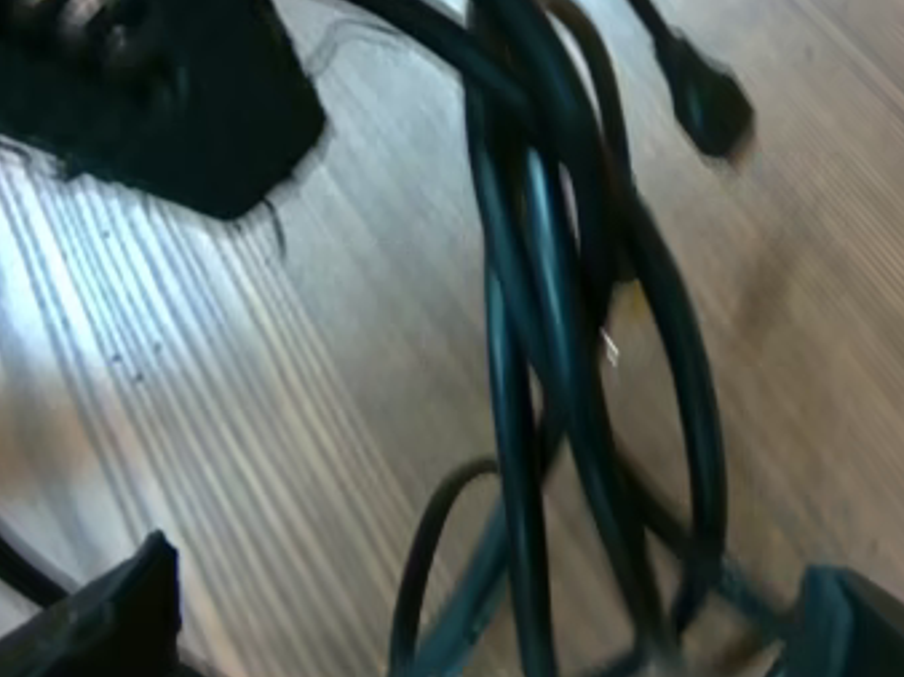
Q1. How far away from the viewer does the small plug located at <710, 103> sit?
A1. 12.9 inches.

